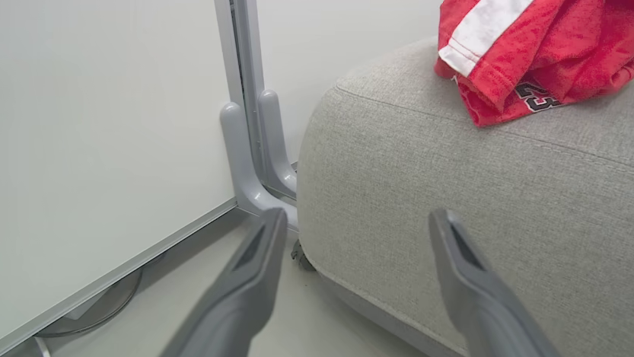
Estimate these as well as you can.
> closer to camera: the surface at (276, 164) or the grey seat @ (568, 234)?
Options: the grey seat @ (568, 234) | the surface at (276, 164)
the grey seat @ (568, 234)
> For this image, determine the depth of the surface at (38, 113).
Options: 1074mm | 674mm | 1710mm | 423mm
423mm
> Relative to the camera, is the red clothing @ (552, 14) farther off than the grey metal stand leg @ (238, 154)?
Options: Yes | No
No
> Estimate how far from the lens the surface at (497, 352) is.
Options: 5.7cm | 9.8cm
5.7cm
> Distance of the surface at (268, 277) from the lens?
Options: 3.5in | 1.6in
3.5in
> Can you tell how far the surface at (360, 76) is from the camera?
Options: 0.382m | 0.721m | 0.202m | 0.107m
0.382m
